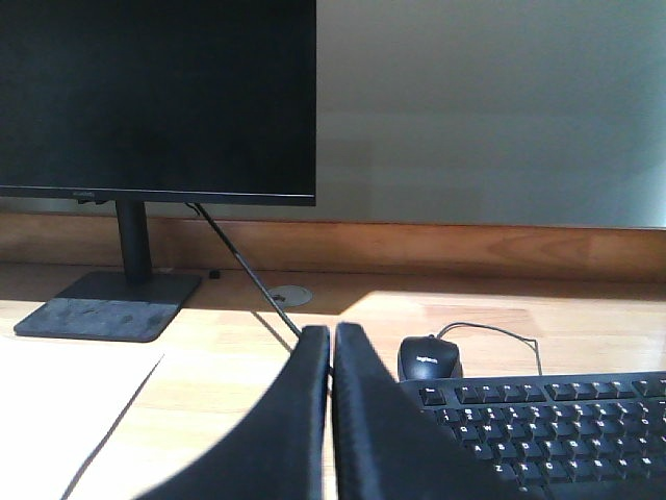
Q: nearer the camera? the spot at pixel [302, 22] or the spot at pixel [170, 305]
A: the spot at pixel [302, 22]
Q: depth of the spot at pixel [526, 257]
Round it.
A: 0.74 m
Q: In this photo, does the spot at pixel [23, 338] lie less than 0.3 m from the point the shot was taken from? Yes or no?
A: no
